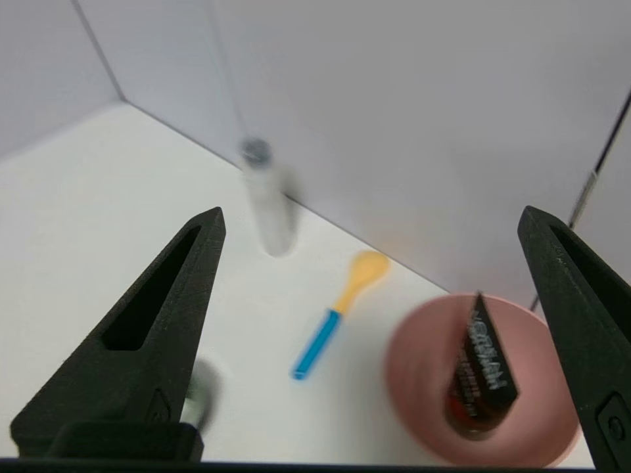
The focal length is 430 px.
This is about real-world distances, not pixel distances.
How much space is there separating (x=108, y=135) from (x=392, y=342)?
66.2cm

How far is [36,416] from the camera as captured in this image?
64 mm

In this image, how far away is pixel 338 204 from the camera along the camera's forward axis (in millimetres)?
525

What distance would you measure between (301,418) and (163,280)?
13.51 inches

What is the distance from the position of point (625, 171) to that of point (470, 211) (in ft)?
0.43

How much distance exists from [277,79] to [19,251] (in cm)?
42.9

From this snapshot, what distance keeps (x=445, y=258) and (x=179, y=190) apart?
1.336ft

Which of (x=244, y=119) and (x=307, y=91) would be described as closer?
(x=307, y=91)

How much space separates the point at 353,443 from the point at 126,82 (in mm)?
711

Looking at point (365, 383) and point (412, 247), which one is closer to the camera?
point (365, 383)

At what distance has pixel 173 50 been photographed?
0.58 m

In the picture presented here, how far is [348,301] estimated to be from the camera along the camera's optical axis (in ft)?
1.57

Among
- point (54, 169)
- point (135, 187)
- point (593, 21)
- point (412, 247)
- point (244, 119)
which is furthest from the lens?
point (54, 169)

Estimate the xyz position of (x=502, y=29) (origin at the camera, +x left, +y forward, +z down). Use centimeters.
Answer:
(-11.8, 26.2, -13.0)

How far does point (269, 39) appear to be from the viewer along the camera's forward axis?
1.392ft

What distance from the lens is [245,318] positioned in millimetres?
477

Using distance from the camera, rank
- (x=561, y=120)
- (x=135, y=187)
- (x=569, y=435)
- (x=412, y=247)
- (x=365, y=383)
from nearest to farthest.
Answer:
(x=561, y=120), (x=569, y=435), (x=365, y=383), (x=412, y=247), (x=135, y=187)

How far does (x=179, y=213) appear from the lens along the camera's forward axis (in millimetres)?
610

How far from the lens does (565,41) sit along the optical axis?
9.48 inches

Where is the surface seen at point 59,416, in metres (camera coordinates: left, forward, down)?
(0.038, 0.064, 0.027)

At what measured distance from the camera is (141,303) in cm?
8.7

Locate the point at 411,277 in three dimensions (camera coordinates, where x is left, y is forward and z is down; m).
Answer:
(-0.112, 0.493, 0.048)

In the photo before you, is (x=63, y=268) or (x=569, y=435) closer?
(x=569, y=435)
